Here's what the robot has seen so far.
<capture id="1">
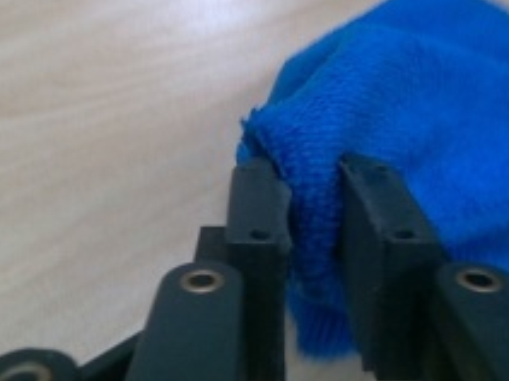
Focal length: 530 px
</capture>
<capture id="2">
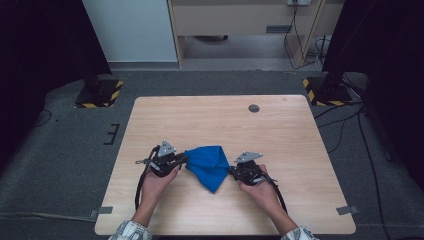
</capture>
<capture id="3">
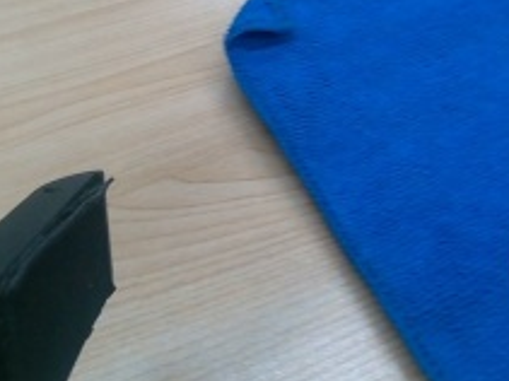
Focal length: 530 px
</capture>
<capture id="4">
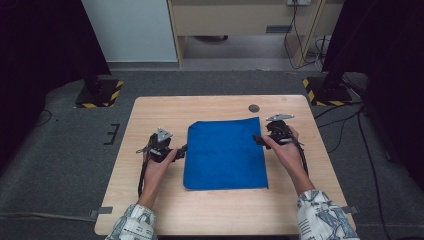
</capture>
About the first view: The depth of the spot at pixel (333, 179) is 10.9 centimeters.
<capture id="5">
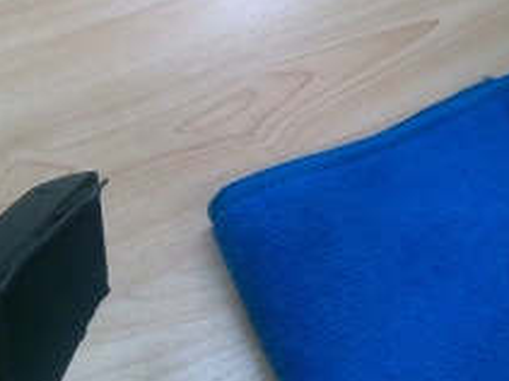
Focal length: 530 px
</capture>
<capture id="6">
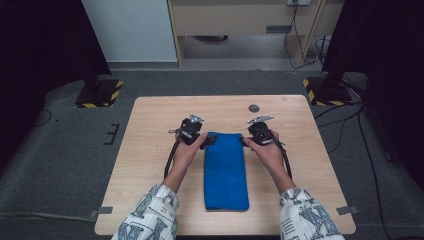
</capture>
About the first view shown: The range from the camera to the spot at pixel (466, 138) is 16.6 centimeters.
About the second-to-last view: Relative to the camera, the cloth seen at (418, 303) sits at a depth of 15.6 centimeters.
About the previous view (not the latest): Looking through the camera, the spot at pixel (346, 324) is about 14.9 centimeters away.
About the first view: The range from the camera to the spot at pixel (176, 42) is 22.4 centimeters.
